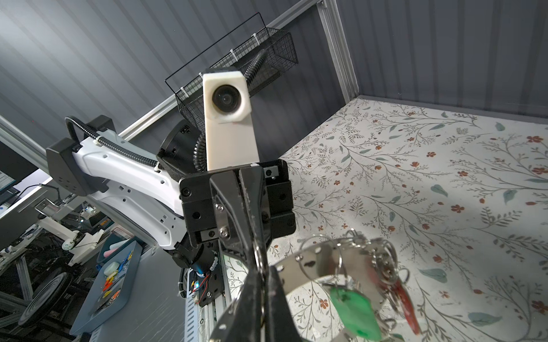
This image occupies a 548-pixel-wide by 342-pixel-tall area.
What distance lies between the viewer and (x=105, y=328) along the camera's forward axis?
596 mm

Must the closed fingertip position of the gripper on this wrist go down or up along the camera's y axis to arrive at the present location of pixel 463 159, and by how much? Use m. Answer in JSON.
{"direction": "up", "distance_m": 0.064}

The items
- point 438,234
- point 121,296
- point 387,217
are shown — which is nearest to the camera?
point 438,234

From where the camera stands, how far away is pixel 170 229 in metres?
0.437

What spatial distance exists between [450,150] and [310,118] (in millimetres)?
498

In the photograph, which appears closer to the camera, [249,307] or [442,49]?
[249,307]

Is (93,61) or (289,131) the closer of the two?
(93,61)

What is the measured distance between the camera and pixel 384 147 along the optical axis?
0.528m

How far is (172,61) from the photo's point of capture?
0.603 m

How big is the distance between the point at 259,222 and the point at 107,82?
2.321 feet

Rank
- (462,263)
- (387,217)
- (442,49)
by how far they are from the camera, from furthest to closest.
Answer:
(442,49) > (387,217) > (462,263)

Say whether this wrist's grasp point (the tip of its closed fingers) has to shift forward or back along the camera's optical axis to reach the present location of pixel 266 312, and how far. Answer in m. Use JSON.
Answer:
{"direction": "back", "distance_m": 0.025}

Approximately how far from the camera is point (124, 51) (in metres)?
0.560

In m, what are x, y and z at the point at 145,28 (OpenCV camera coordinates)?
(-0.344, -0.376, 0.556)

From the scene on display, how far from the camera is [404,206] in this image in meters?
0.391

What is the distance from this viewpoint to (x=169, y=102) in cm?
63.1

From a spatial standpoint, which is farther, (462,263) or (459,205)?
(459,205)

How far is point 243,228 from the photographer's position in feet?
0.364

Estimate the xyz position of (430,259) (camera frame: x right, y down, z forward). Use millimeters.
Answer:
(273, 142, 314)

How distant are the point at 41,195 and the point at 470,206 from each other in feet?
4.027

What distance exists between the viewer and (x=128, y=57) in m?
0.567

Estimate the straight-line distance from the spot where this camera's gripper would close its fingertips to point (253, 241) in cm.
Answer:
1.7

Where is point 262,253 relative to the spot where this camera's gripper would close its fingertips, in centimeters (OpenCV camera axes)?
(0.0, -0.9, 0.5)

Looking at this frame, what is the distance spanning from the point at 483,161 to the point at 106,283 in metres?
1.204

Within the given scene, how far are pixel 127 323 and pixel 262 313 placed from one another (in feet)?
2.414

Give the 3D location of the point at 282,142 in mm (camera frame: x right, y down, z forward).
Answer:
(79, -98, 842)

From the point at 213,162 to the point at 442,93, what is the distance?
68.1 centimetres
